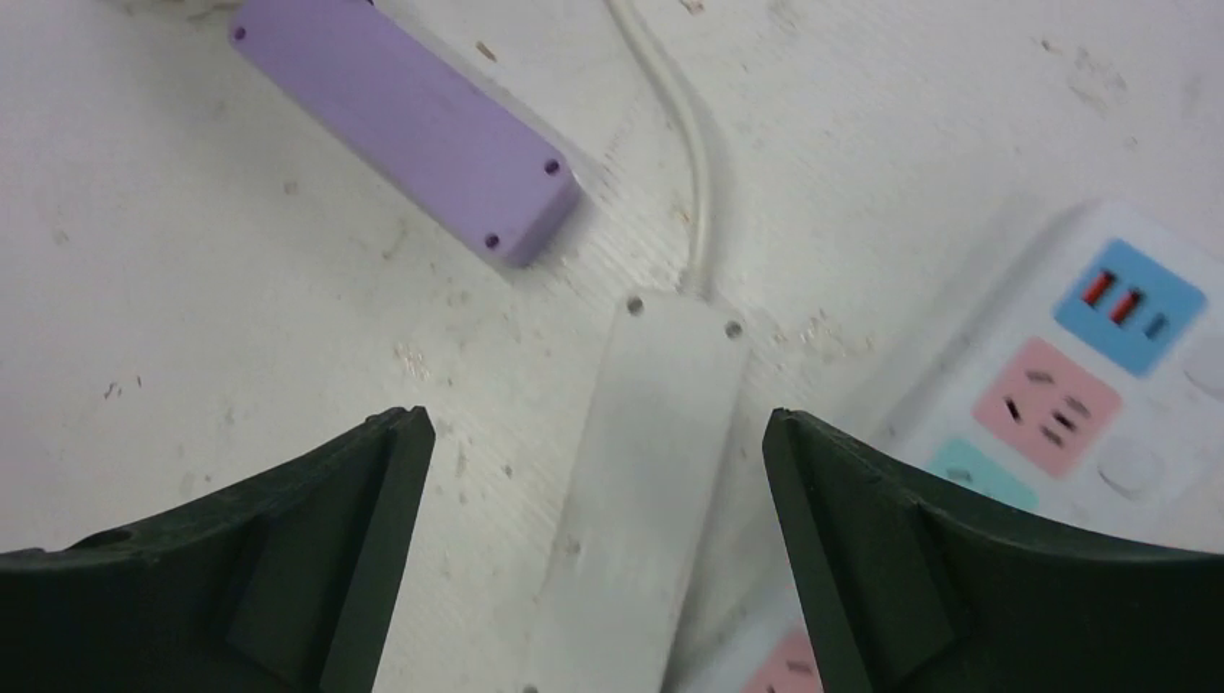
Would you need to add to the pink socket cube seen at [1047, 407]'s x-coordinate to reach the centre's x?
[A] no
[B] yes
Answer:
A
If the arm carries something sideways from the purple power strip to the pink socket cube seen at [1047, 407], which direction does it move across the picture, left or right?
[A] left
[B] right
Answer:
B
